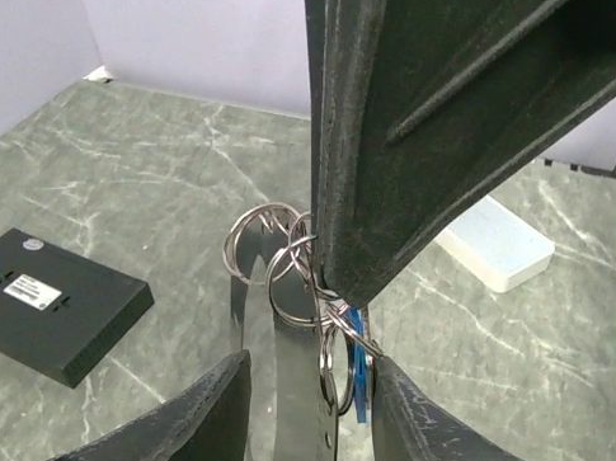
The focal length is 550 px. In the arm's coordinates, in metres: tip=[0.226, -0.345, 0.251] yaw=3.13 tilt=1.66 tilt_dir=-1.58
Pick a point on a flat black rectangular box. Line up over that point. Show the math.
Flat black rectangular box: pixel (38, 302)
Going straight down, the gripper lands at: (310, 363)
Error right in the picture ≈ -0.237 m
Error up in the picture ≈ 0.212 m
Picture right, in the arm's axes = (cos(yaw), sin(yaw)) = (cos(3.13), sin(3.13)) = (-1.000, 0.012)
Picture up, in the arm's axes = (-sin(yaw), cos(yaw)) = (-0.012, -1.000)
Move = error right * picture right + error up * picture up = -0.237 * (-1.000, 0.012) + 0.212 * (-0.012, -1.000) = (0.234, -0.215) m
New position = tip + move = (0.226, -0.345) + (0.234, -0.215) = (0.460, -0.560) m
Length of the move = sqrt(0.234^2 + (-0.215)^2) = 0.318 m
Lined up before the move (within 0.02 m)? 0.318 >= 0.02, so no
